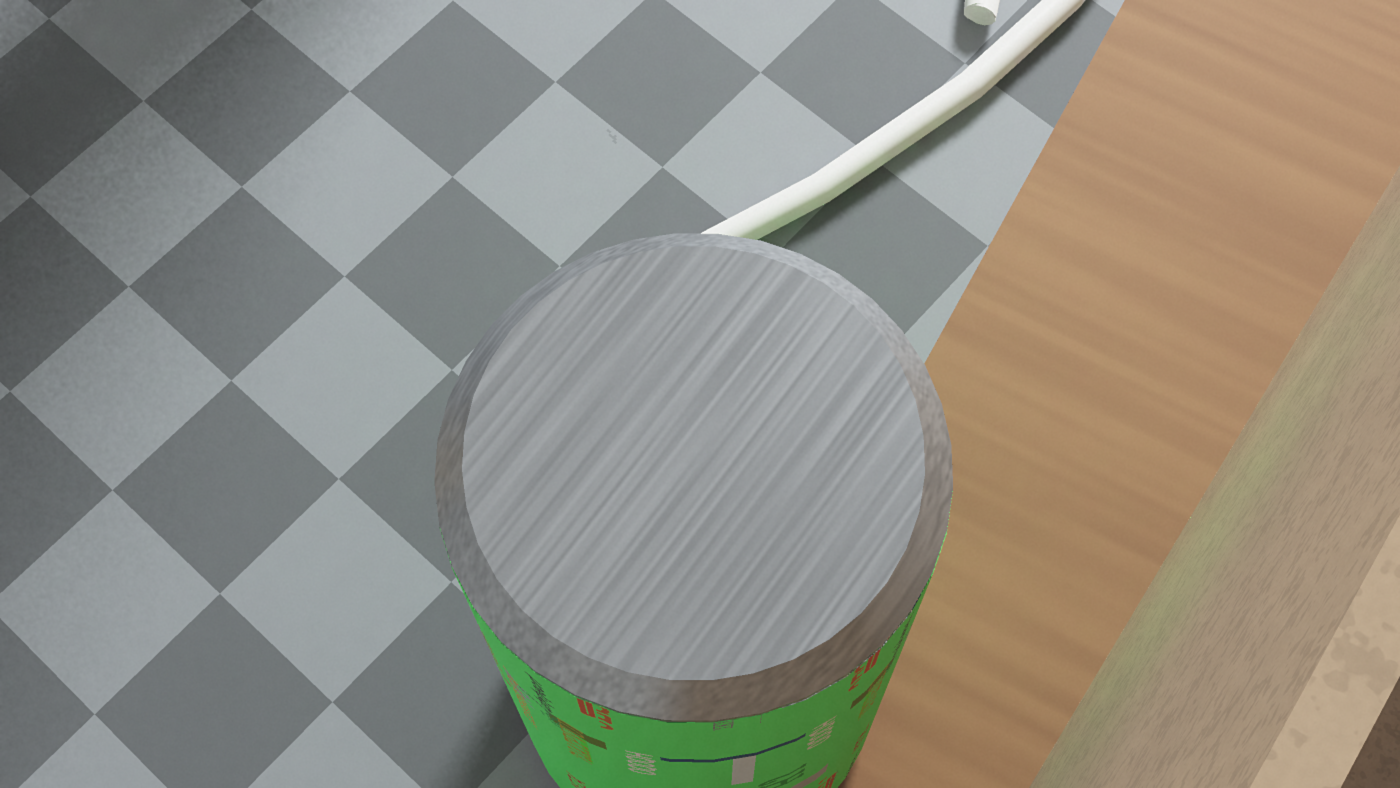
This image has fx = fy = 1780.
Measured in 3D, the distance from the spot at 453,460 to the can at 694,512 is 0.031 m.
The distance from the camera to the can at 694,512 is 0.220 m.
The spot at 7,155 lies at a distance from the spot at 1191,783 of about 0.317 m.
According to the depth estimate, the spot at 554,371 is 0.227 m from the camera.
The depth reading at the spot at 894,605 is 0.217 m.
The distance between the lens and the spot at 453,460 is 0.224 m.
